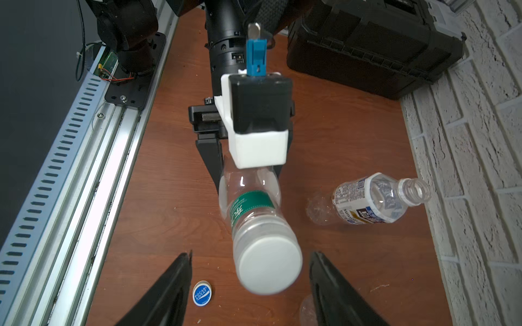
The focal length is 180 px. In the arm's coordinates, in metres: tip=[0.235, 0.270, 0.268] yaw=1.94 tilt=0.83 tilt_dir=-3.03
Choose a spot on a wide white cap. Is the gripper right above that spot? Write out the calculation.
Wide white cap: at (269, 265)
Spot straight below the gripper: (251, 263)
Offset right in the picture: about 0.010 m
Offset up in the picture: about -0.002 m
Picture right, in the arm's axes = (cos(yaw), sin(yaw)) = (cos(1.94), sin(1.94)) = (-0.361, 0.933)
Picture up, in the arm's axes = (-sin(yaw), cos(yaw)) = (-0.933, -0.361)
Move = offset right * picture right + offset up * picture up = 0.010 * (-0.361, 0.933) + (-0.002) * (-0.933, -0.361) = (-0.002, 0.010) m
Target = tip + move = (0.235, 0.270) + (-0.002, 0.010) = (0.233, 0.280) m
Distance to move = sqrt((-0.002)^2 + 0.010^2) = 0.010 m
Lined up (within 0.02 m)? 0.010 < 0.02, so yes
